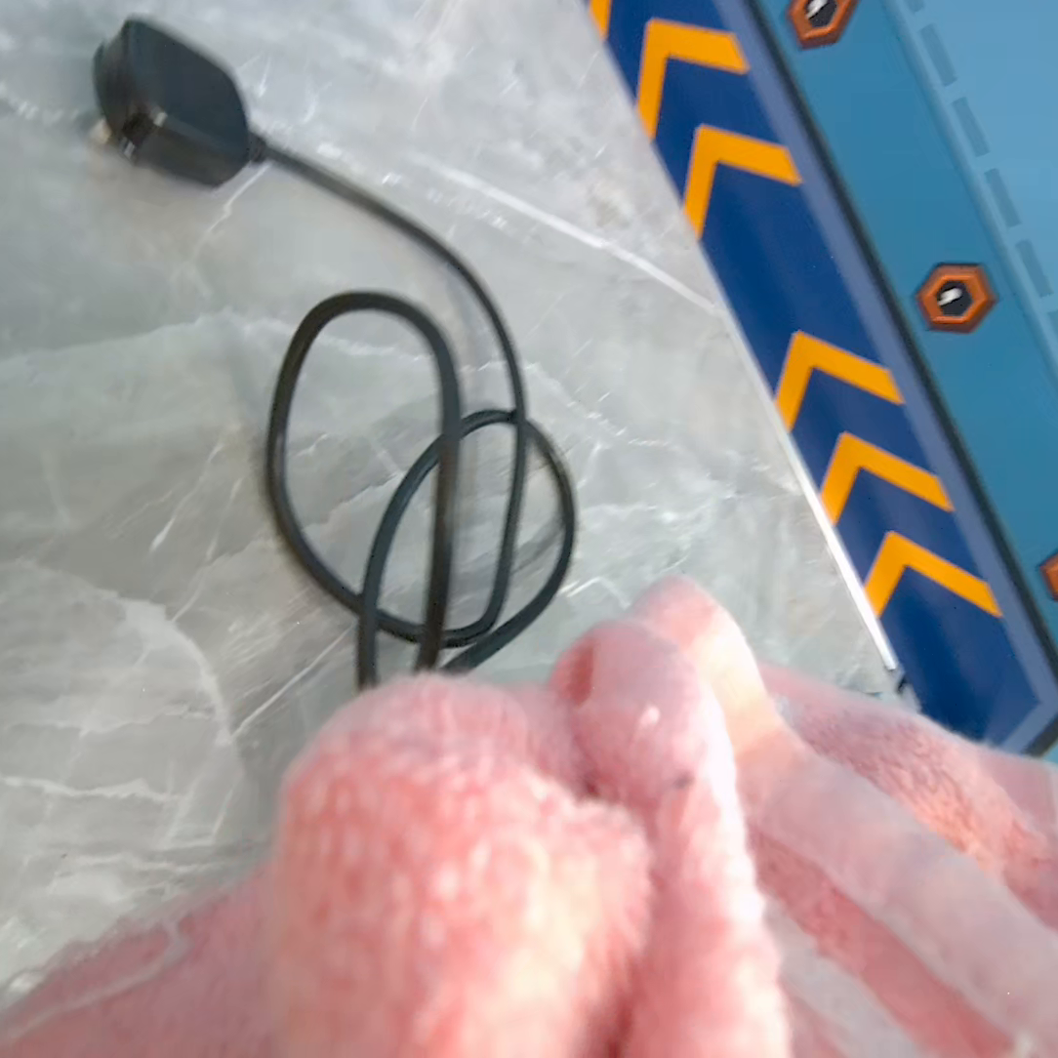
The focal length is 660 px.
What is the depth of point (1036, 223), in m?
0.40
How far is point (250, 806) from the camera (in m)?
0.21
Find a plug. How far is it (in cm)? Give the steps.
Pixel: (163, 88)
Endpoints: (142, 162), (206, 55)
Apparent span = sqrt((206 - 142)^2 + (162 - 55)^2) = 125 px
Actual span: about 4.3 cm
Distance from the camera = focal length * actual span / apparent span = 660 * 4.3 / 125 = 22.7 cm
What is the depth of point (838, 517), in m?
0.55
